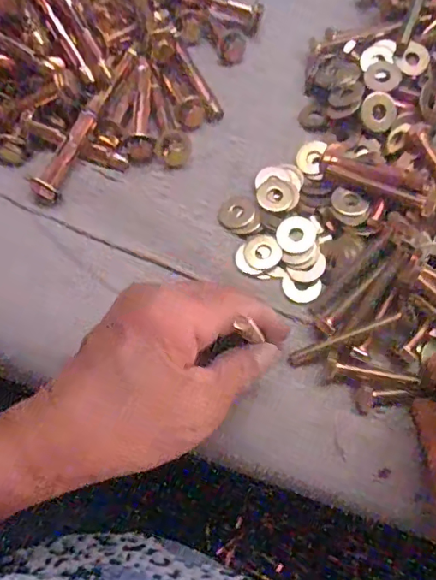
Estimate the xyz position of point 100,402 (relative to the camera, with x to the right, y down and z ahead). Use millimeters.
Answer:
(-45, 43, 191)

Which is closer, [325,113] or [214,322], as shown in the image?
[214,322]

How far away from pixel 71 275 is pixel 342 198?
0.511 ft

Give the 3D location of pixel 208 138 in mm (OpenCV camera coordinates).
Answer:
(-5, -91, 311)

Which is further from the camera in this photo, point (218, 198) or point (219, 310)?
point (218, 198)

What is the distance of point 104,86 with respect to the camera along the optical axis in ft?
1.04

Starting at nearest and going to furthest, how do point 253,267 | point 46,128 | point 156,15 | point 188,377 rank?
point 188,377, point 253,267, point 46,128, point 156,15

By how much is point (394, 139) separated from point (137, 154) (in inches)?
5.87

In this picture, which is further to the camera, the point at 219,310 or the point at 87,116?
the point at 87,116

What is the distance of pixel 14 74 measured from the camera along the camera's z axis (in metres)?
0.30

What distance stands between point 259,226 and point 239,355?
94 mm

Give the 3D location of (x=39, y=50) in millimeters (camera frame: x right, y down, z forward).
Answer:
(-97, -130, 292)

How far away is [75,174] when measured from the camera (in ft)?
0.97

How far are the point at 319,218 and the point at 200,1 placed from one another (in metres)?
0.17

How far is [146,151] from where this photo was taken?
304 millimetres

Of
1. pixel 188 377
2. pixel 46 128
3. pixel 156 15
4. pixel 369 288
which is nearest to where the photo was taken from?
pixel 188 377

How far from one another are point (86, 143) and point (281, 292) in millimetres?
140

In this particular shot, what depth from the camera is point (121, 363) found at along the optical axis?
0.630 ft

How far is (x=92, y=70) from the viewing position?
31.4 cm

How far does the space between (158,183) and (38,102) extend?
8.2 cm

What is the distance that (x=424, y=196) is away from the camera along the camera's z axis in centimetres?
25.8

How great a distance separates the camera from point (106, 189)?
29.5 cm

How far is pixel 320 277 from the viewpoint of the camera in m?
0.27
